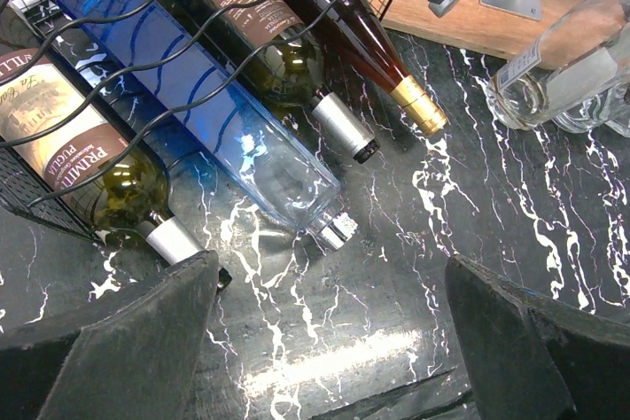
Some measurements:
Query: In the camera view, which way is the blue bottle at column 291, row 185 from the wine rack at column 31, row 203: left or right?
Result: right
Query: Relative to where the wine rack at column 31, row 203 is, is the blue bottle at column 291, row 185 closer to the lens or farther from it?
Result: farther
